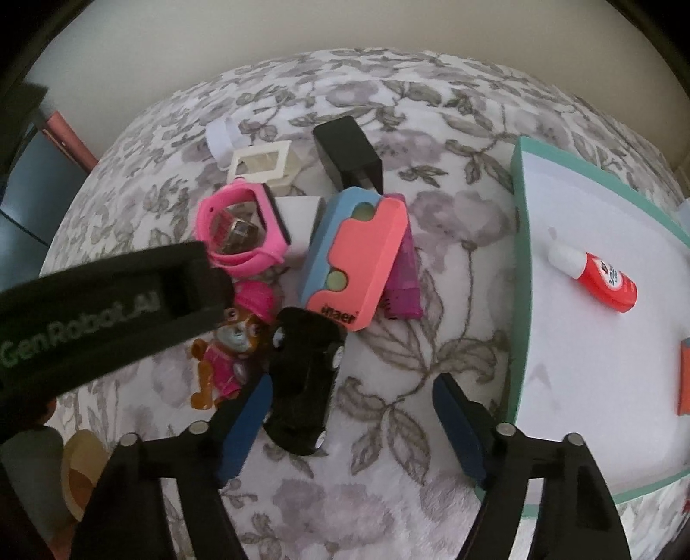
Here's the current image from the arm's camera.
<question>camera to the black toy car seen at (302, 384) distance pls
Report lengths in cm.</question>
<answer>11.1</answer>
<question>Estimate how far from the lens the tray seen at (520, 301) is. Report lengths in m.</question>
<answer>0.119</answer>
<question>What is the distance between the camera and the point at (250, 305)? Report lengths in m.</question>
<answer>0.122</answer>
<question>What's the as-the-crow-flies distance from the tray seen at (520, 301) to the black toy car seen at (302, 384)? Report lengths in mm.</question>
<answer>117</answer>
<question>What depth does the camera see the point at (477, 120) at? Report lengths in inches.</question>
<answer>7.1</answer>
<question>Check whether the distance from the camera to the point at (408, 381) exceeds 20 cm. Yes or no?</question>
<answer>No.</answer>
